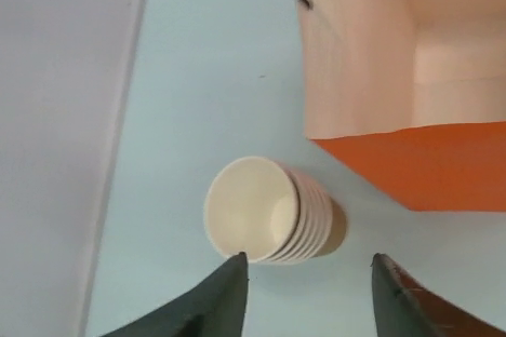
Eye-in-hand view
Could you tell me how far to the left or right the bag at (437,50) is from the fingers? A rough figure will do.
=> 13cm right
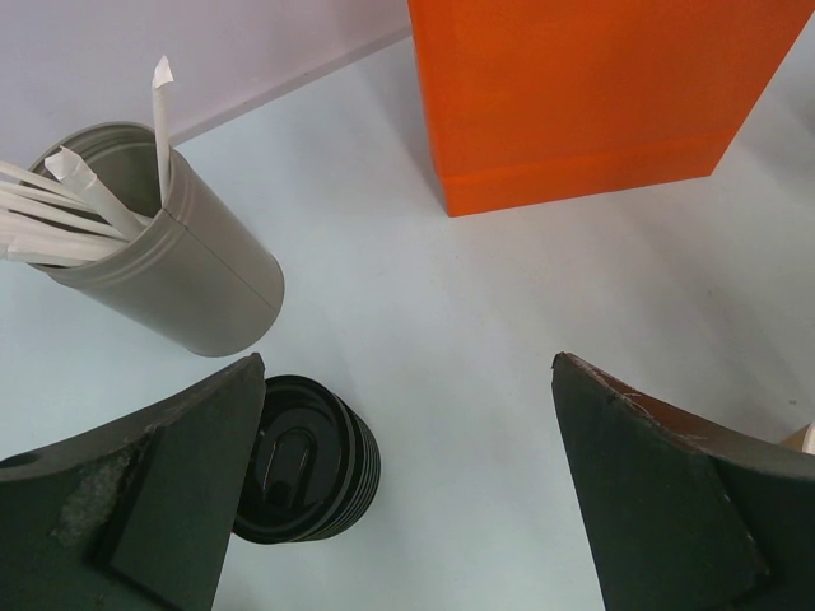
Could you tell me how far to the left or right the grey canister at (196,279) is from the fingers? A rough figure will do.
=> 13cm left
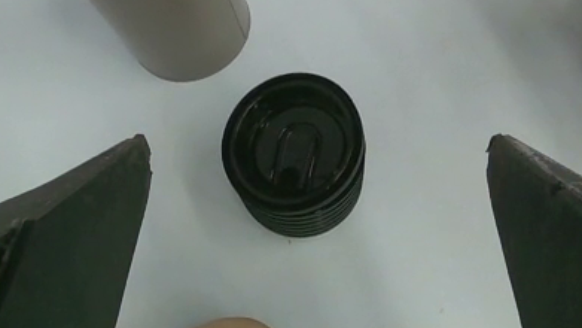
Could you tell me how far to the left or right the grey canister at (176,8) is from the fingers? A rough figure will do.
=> 10cm left
